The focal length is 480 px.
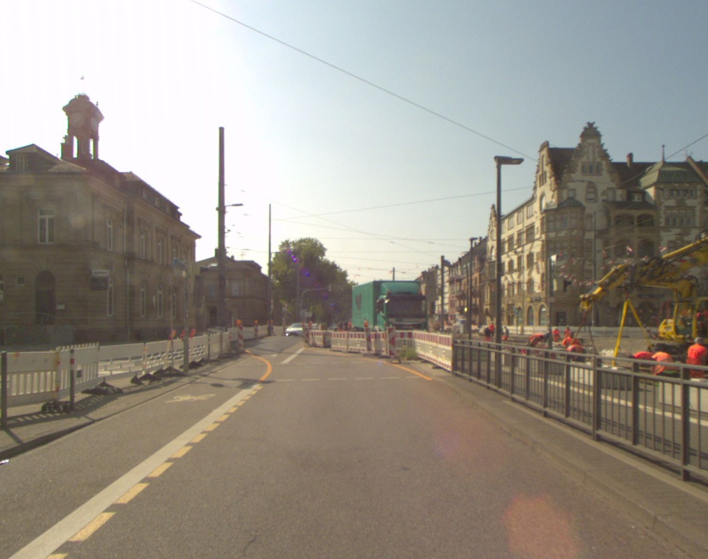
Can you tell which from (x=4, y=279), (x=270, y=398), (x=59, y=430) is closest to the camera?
(x=59, y=430)

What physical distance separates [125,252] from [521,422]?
1310 inches

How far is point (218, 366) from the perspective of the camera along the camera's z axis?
57.1 ft

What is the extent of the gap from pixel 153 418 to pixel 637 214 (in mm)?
61770

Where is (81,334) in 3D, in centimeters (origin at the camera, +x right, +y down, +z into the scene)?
(-1654, 340, 2888)

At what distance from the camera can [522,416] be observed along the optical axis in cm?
757

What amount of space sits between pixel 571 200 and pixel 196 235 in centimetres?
4300

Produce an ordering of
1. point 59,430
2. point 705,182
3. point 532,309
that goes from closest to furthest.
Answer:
point 59,430, point 705,182, point 532,309

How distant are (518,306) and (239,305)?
4300cm

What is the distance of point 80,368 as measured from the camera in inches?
375

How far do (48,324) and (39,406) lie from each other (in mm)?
25648

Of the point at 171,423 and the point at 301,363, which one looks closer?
the point at 171,423

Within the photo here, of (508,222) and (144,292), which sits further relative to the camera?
(508,222)

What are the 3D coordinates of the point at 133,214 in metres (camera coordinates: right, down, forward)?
(-15.77, -4.46, 34.94)

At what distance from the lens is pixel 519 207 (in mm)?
72814

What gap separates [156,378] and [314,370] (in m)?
4.90

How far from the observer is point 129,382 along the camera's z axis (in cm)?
1324

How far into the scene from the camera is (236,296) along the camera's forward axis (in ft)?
253

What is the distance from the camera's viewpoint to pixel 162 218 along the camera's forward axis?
131 feet

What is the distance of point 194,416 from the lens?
8.50 metres

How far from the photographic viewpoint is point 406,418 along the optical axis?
26.1 feet

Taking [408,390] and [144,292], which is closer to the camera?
[408,390]

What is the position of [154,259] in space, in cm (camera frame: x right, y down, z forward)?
(-1570, -143, 3821)
